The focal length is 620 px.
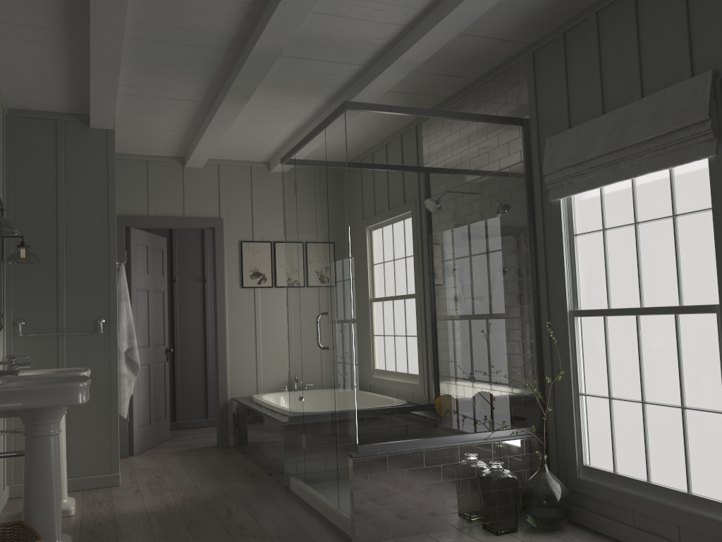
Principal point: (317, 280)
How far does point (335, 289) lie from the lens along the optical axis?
3.58 metres

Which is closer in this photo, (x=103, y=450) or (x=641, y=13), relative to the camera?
(x=641, y=13)

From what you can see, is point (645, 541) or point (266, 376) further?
point (266, 376)

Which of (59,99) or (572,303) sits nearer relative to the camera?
(572,303)

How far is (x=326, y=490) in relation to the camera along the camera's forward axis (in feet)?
12.3

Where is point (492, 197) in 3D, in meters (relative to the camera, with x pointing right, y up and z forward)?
(1.04, 0.50, 3.71)

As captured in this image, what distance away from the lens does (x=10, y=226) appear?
293 centimetres

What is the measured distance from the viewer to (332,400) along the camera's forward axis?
364cm

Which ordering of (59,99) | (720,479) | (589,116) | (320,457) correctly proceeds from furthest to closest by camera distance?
(59,99), (320,457), (589,116), (720,479)

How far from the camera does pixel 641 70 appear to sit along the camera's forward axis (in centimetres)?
302

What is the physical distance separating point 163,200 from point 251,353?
1.69 metres

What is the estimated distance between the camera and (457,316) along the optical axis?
3.57 m

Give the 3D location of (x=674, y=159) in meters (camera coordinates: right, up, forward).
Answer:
(1.61, 0.55, 2.82)

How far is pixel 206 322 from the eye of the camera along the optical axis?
724cm

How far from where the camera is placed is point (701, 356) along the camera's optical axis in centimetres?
276

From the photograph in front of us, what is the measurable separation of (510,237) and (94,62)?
263 centimetres

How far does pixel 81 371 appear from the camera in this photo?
13.1 feet

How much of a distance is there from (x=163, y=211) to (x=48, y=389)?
3098 millimetres

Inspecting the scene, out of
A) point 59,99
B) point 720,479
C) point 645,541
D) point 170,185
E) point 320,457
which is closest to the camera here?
point 720,479

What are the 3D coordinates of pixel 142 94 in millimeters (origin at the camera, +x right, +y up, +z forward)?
(-1221, 1299, 4343)

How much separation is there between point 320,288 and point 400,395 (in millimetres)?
828

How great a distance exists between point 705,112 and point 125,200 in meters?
4.64

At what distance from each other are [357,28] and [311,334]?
1835 mm
